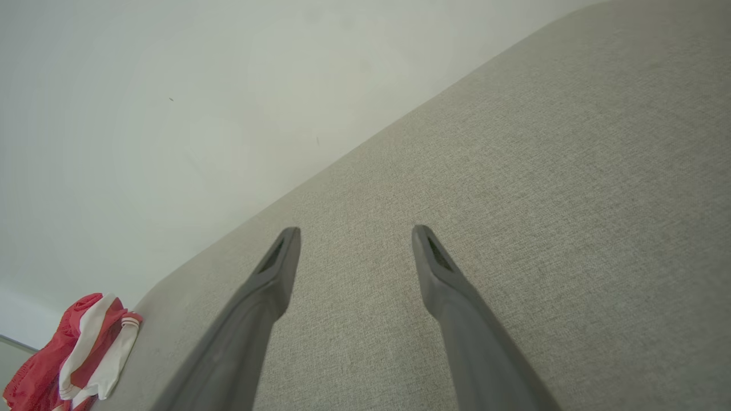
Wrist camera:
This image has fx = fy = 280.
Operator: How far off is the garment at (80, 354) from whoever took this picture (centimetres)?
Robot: 36.3
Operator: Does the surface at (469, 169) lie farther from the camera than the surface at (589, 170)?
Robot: Yes.
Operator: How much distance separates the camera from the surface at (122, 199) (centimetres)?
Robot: 69.0
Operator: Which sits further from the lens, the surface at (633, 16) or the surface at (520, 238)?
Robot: surface at (633, 16)
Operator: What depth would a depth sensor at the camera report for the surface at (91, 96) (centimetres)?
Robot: 55.0
